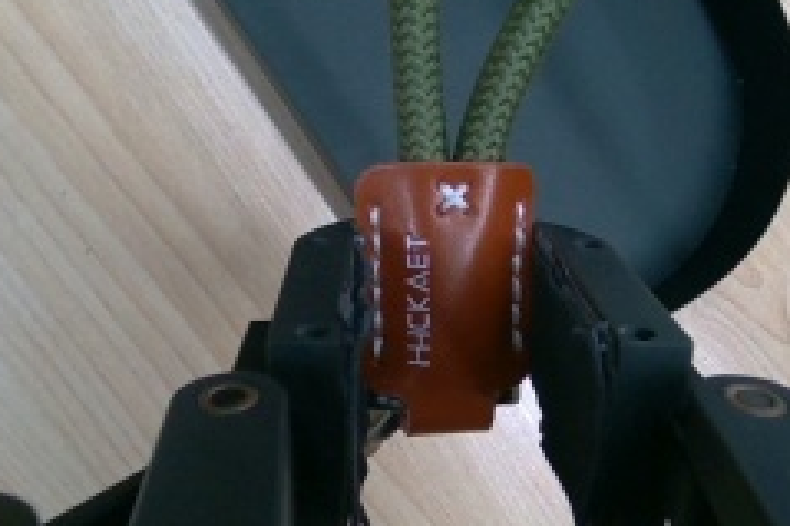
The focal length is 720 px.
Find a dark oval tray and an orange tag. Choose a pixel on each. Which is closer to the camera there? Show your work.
Dark oval tray: at (656, 133), depth ≈ 25.9 cm
Orange tag: at (441, 210), depth ≈ 9.5 cm
Depths: 9.5 < 25.9
Closer: orange tag
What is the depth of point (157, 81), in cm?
23.7
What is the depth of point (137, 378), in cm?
23.9
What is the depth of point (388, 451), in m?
0.251
